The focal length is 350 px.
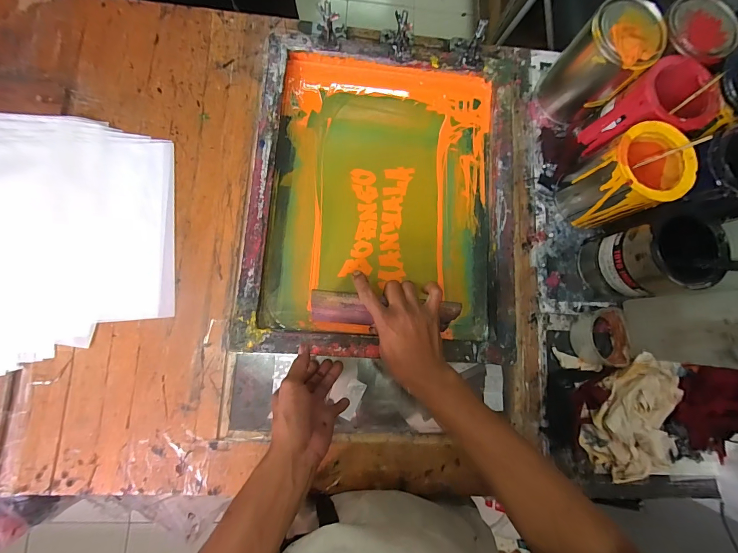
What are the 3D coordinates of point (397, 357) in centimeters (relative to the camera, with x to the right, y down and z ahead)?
(3.4, 9.5, 41.1)

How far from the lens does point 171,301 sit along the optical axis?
51.1cm

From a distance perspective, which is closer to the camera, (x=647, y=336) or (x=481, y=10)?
(x=647, y=336)

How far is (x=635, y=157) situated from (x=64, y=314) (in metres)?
0.842

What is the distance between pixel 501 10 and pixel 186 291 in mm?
1362

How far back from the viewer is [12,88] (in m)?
0.528

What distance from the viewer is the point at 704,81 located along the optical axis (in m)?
0.485

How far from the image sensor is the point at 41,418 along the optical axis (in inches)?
18.44

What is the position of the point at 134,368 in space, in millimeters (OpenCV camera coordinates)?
(-328, 129, 491)

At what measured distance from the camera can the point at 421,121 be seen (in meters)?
0.590

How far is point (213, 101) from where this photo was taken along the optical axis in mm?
566

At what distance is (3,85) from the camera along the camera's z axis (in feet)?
1.733

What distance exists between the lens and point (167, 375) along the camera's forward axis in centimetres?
49.6

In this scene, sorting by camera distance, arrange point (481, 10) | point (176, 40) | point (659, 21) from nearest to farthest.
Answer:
point (659, 21), point (176, 40), point (481, 10)

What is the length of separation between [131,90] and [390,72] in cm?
41.2

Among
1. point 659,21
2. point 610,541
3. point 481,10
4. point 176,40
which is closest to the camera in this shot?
point 610,541

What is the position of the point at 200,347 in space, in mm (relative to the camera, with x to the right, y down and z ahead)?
(-243, 102, 505)

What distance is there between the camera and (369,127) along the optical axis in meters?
0.580

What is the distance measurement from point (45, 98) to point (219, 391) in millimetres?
513

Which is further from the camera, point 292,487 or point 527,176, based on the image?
point 527,176

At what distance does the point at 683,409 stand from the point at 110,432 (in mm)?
840

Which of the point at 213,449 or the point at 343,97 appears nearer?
the point at 213,449

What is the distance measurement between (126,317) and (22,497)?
0.255m
